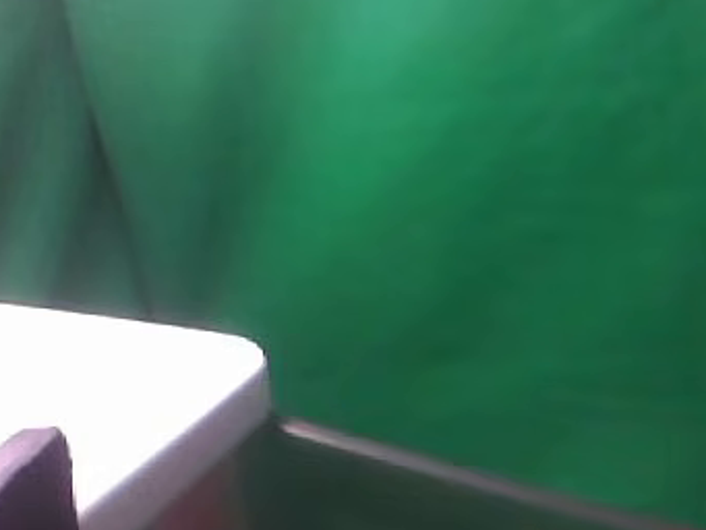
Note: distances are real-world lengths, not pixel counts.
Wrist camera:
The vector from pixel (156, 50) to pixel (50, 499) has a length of 0.53 metres.
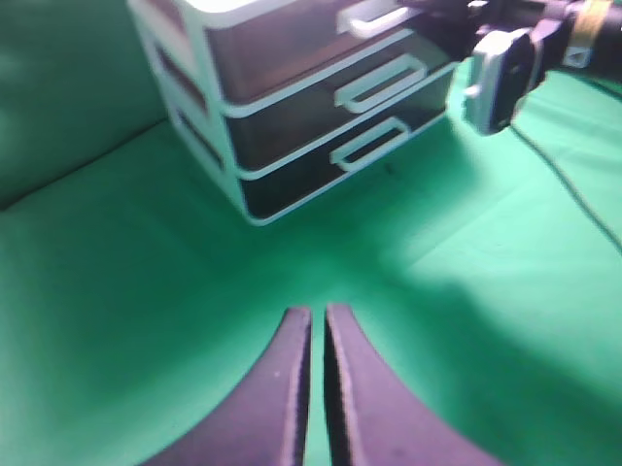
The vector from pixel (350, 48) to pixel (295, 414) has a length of 0.43 metres.
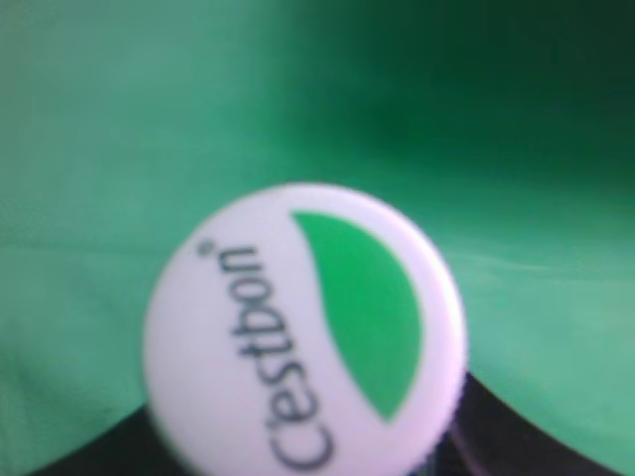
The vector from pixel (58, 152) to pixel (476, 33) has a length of 0.27 metres.
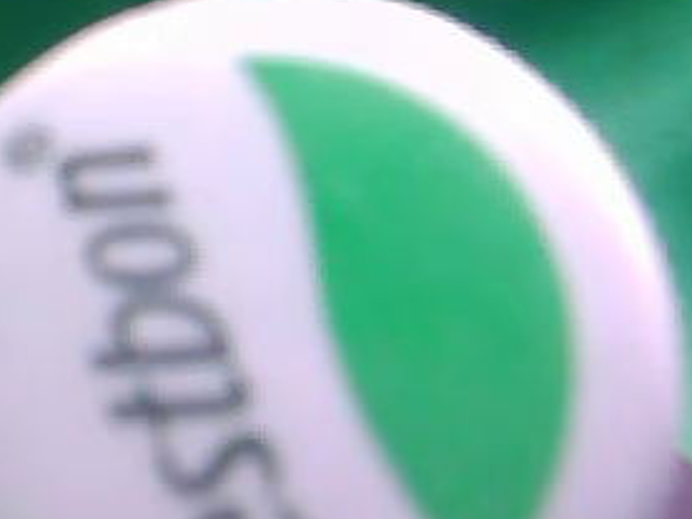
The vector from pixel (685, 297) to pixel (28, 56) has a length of 0.28 metres.
